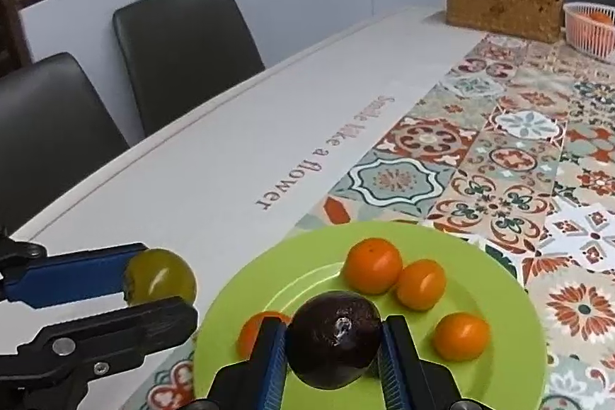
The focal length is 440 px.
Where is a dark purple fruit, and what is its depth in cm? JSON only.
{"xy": [335, 328], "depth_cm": 10.8}
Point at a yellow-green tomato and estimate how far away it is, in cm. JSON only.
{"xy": [155, 274], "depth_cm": 14.0}
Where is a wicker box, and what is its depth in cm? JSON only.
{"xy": [524, 12], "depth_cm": 77.5}
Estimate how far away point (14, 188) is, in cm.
67.1
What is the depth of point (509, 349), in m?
0.24
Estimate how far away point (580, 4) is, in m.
0.80
